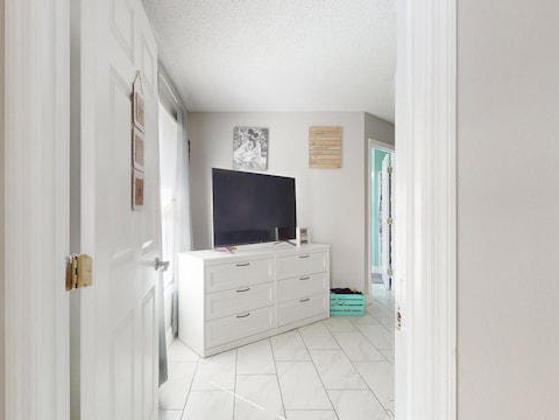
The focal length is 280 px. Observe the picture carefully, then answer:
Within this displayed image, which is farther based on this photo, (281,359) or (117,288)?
(281,359)

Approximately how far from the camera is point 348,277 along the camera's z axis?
154 inches

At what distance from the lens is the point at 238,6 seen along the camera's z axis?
1.76 m

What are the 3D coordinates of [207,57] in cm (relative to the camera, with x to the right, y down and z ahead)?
(-62, -127, 232)

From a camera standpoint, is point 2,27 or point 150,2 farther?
point 150,2

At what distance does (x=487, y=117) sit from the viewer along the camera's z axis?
0.65m

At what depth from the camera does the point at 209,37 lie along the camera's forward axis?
2051 mm

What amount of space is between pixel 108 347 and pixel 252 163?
9.73 feet

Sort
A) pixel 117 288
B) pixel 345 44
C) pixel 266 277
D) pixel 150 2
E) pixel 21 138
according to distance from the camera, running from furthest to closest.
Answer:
pixel 266 277, pixel 345 44, pixel 150 2, pixel 117 288, pixel 21 138

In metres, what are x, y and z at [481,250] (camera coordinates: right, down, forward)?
(0.42, 0.08, 0.65)

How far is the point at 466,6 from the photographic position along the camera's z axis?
2.16ft

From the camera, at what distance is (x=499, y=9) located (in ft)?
2.07

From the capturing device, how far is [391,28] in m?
2.10

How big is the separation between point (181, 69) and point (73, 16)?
1939 mm

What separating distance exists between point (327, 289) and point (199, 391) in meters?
1.94

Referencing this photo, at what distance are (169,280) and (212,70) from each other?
6.69ft

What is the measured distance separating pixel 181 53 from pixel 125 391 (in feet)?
7.62

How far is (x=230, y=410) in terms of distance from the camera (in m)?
1.79

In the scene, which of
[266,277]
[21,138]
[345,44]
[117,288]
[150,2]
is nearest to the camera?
[21,138]

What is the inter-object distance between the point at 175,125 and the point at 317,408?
2819 millimetres

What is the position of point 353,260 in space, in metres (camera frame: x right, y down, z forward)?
(0.95, 0.67, 3.92)

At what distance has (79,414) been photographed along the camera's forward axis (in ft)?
2.40

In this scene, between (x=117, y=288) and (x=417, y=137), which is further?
(x=117, y=288)
